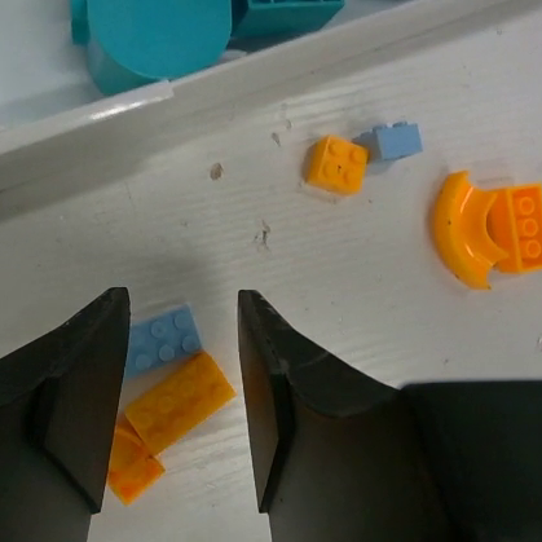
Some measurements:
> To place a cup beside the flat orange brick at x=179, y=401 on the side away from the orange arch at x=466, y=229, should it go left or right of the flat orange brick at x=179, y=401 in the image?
left
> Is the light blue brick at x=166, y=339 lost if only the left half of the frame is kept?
no
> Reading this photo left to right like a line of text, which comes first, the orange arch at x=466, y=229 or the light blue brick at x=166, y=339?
the light blue brick
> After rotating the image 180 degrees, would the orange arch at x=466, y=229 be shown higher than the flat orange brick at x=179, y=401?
no
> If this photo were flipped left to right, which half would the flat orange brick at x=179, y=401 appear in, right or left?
right
